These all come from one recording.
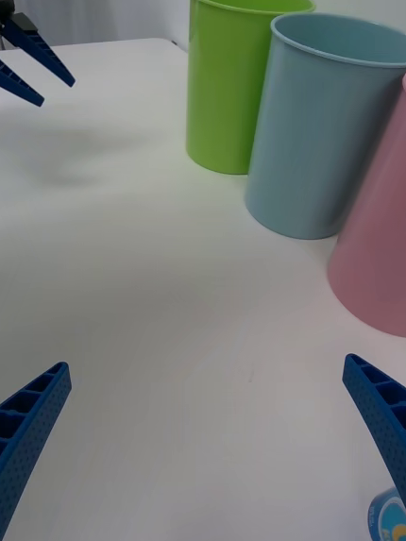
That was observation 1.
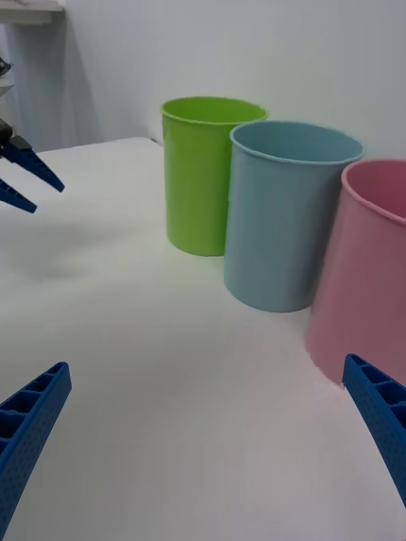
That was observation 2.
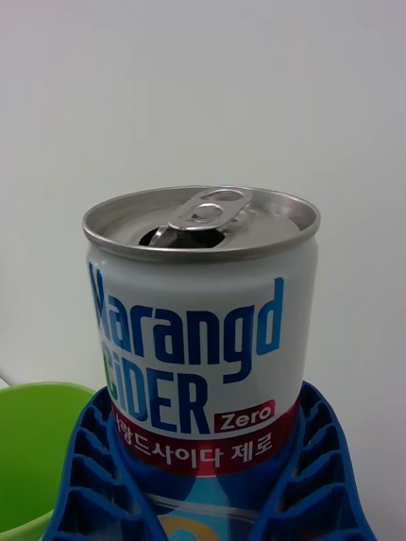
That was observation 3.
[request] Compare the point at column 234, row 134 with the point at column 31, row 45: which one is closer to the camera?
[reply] The point at column 234, row 134.
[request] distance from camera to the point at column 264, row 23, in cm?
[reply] 29.1 cm.
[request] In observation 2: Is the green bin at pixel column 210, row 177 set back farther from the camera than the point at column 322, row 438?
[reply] Yes.
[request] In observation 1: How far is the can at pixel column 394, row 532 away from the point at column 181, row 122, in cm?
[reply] 63.9 cm.
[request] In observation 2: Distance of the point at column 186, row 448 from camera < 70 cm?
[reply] Yes.
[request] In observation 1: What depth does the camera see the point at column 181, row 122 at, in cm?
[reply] 67.3 cm.
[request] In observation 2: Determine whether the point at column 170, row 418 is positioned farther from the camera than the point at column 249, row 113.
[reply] No.
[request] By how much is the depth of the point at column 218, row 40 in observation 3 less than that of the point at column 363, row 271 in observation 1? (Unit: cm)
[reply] 5.5 cm.
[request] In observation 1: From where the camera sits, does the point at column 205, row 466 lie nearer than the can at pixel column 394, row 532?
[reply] No.
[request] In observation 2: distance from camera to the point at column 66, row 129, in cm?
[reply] 184.0 cm.
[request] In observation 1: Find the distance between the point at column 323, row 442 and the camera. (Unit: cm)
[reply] 31.3 cm.
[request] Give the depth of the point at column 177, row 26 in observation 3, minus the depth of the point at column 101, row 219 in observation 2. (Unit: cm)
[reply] -36.8 cm.
